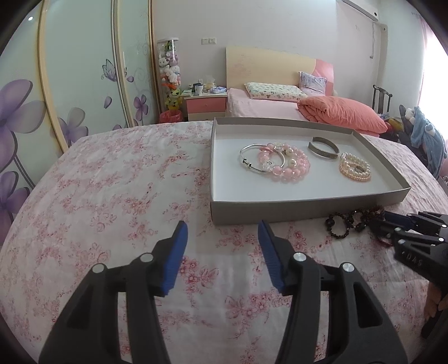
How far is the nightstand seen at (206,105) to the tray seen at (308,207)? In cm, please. 183.9 centimetres
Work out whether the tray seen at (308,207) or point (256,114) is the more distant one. point (256,114)
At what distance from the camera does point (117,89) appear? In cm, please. 104.3 centimetres
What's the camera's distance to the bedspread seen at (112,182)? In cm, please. 21.9 centimetres
